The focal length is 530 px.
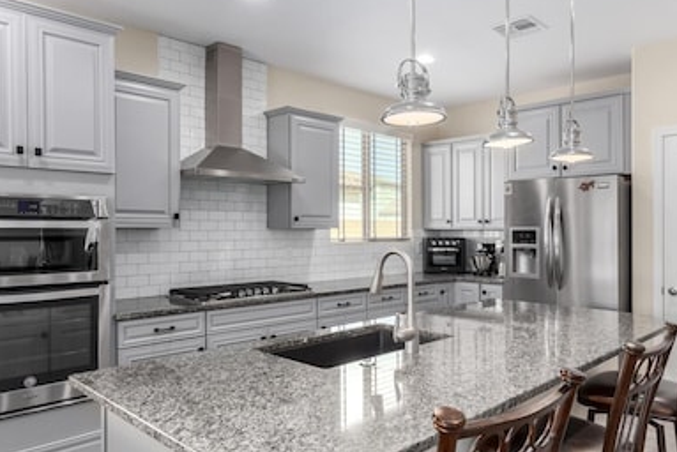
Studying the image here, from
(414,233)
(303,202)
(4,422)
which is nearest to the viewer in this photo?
(4,422)

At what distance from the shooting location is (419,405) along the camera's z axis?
4.51 ft

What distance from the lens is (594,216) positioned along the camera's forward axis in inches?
159

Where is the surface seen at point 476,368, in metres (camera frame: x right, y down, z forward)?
(0.46, 0.47, 1.74)

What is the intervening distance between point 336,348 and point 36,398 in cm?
163

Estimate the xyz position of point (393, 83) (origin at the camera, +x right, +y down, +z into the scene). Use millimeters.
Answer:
(529, -1361, 5124)

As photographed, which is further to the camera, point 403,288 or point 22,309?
point 403,288

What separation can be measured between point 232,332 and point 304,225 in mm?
1215

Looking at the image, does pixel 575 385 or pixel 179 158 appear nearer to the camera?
pixel 575 385

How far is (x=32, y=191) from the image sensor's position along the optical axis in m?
2.77

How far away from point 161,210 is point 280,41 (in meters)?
1.52

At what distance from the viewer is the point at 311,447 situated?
3.65 ft

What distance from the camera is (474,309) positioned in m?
2.96

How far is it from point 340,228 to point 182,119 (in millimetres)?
1786

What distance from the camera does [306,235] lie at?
4.81 metres

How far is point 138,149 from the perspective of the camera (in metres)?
3.42

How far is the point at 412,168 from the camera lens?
19.0 feet

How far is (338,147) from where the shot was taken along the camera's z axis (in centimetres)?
469

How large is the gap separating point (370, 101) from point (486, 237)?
6.10ft

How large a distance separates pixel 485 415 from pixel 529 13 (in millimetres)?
2947

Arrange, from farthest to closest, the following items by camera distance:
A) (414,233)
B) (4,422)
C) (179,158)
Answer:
1. (414,233)
2. (179,158)
3. (4,422)

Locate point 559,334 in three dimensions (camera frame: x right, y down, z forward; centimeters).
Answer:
(95, 47, 226)

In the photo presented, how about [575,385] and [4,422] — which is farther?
[4,422]
